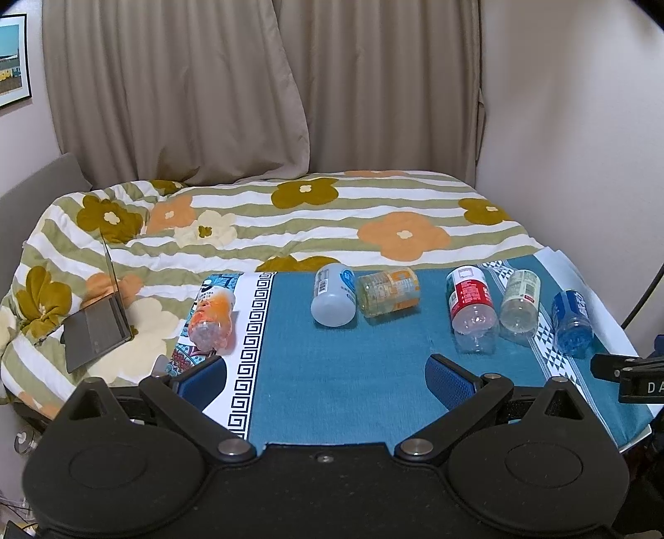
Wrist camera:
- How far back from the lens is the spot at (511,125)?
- About 1.029 metres
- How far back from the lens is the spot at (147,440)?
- About 0.056 metres
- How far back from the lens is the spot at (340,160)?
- About 1.474 metres
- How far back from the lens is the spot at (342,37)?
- About 1.045 metres
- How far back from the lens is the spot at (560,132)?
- About 0.763 metres
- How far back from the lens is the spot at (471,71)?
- About 1.117 metres
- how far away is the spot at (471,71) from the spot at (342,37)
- About 0.643 metres
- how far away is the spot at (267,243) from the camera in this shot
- About 0.974 metres
